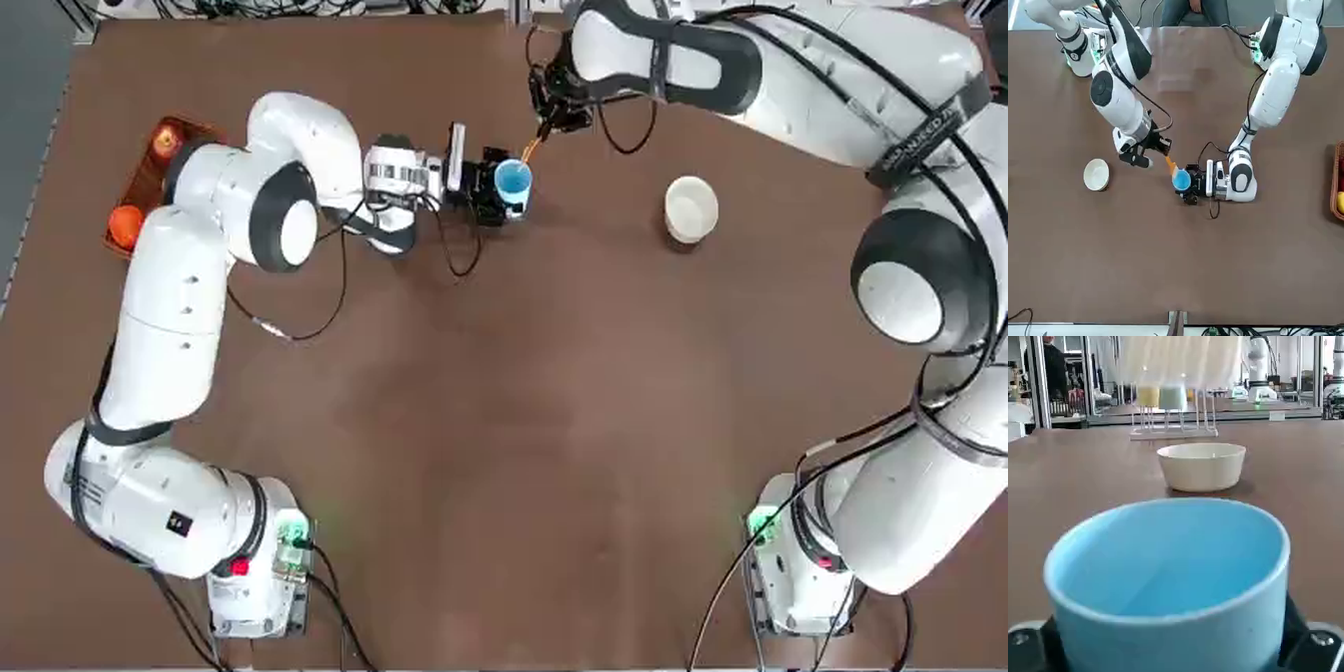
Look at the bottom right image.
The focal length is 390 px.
the cup seen at 1169,593 distance from lens = 0.148 m
